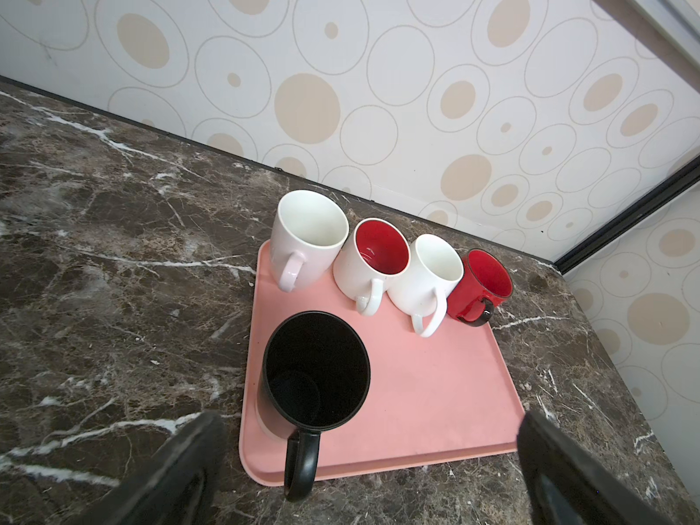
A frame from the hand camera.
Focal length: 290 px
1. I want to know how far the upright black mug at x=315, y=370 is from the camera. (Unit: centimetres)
31.0 centimetres
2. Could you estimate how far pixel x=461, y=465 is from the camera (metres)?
0.340 metres
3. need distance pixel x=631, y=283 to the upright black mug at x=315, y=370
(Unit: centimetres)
77.7 centimetres
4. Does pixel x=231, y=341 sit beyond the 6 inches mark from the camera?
yes
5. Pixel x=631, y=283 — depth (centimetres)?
64.3 centimetres
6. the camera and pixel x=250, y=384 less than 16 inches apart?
yes
